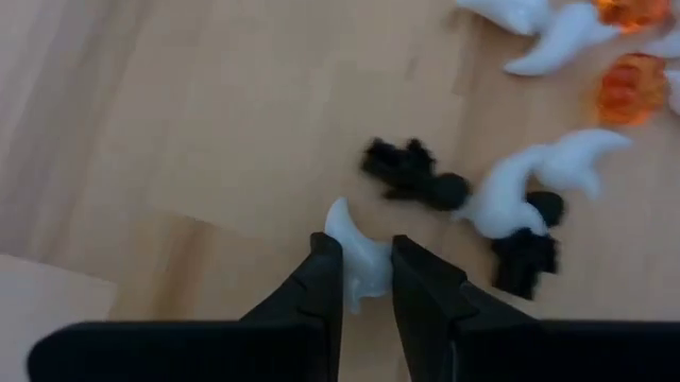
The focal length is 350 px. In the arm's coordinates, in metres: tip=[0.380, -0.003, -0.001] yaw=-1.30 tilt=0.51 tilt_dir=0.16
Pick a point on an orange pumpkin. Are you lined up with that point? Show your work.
Orange pumpkin: at (633, 84)
Where the gripper would land: (374, 253)
Offset right in the image ≈ 0.088 m
Offset up in the image ≈ 0.056 m
Image right, in the arm's axes = (cos(yaw), sin(yaw)) = (cos(-1.30), sin(-1.30)) = (0.267, -0.964)
Image up, in the arm's axes = (-sin(yaw), cos(yaw)) = (0.964, 0.267)
Move = offset right × image right + offset up × image up = 0.088 × (0.267, -0.964) + 0.056 × (0.964, 0.267) = (0.077, -0.070) m
New position = tip + move = (0.380, -0.003) + (0.077, -0.070) = (0.457, -0.073) m
Length of the move = √(0.077² + (-0.070)²) = 0.104 m
Lined up (within 0.02 m)? 0.104 ≥ 0.02, so no
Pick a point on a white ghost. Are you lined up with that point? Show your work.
White ghost: at (499, 212)
Where the gripper would land: (374, 253)
Offset right in the image ≈ 0.039 m
Offset up in the image ≈ 0.013 m
Image right, in the arm's axes = (cos(yaw), sin(yaw)) = (cos(-1.30), sin(-1.30)) = (0.267, -0.964)
Image up, in the arm's axes = (-sin(yaw), cos(yaw)) = (0.964, 0.267)
Move = offset right × image right + offset up × image up = 0.039 × (0.267, -0.964) + 0.013 × (0.964, 0.267) = (0.023, -0.034) m
New position = tip + move = (0.380, -0.003) + (0.023, -0.034) = (0.403, -0.037) m
Length of the move = √(0.023² + (-0.034)²) = 0.041 m
Lined up (within 0.02 m)? 0.041 ≥ 0.02, so no
